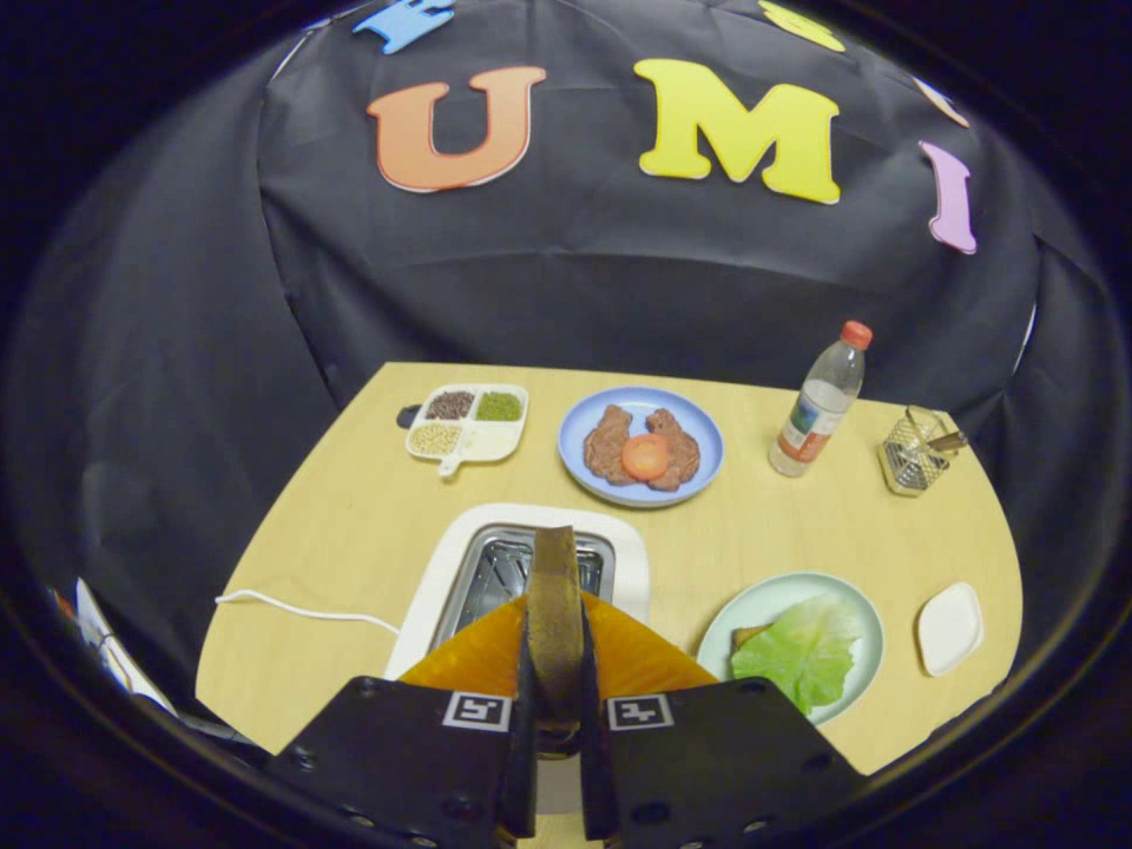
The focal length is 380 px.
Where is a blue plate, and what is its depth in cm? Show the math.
Location: (584, 413)
Edge pixels: (559, 447), (724, 447)
Span in pixels = 724 − 559 = 165 px
Real span ≈ 20.9 cm
Depth = focal length × real span / span in pixels = 380 × 20.9 / 165 = 48.1 cm
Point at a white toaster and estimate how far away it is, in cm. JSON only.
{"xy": [625, 554], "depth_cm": 19.3}
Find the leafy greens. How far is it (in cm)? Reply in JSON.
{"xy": [802, 649], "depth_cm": 22.9}
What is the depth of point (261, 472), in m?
0.631
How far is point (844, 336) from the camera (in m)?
0.300
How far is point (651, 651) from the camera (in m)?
0.092
